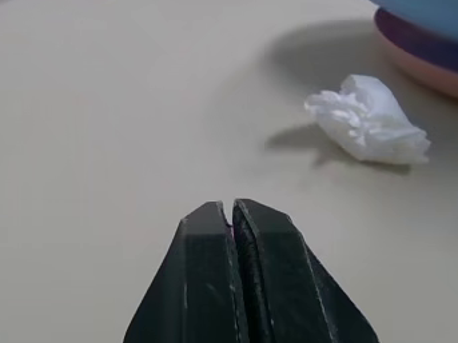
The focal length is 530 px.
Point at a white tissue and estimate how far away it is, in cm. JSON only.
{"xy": [361, 116], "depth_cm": 27.8}
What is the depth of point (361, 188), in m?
0.26
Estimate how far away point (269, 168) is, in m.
0.27
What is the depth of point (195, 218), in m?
0.09
